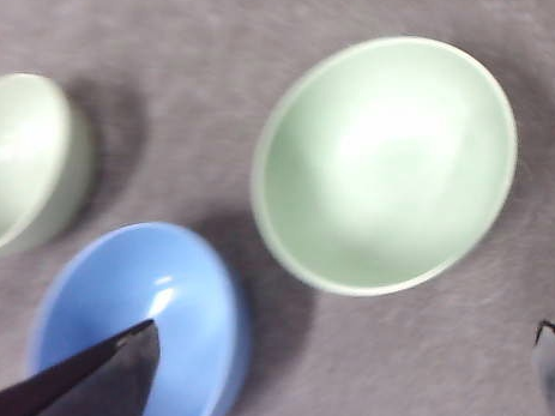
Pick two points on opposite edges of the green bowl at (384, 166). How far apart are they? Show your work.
Real size ≈ 13.7 cm
Opposite edges: (284, 265), (483, 67)
Size in the image = √((483 − 284)² + (265 − 67)²) = 281 px
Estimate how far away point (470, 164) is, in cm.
29.3
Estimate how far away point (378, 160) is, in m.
0.327
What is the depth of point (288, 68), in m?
0.375
